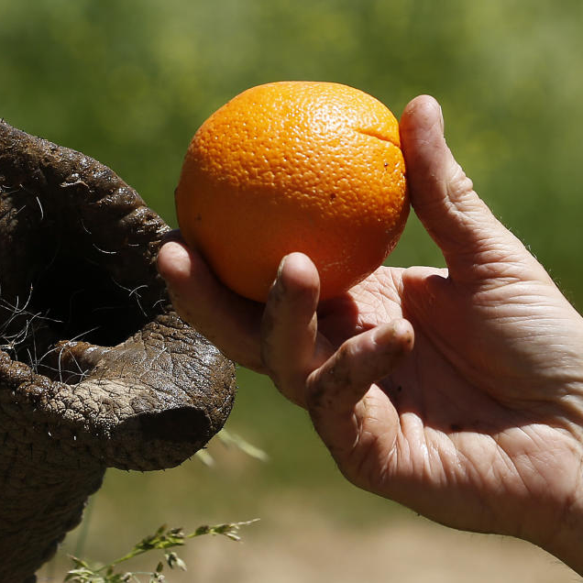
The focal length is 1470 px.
Q1. teleop here, will the orange fit between the pads at 100 mm open? Answer in JSON.
A1. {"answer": true}

Q2. How far from the camera would you say the orange is, in mm? No need to be exact. Answer in JSON.
A2. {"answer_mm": 498}

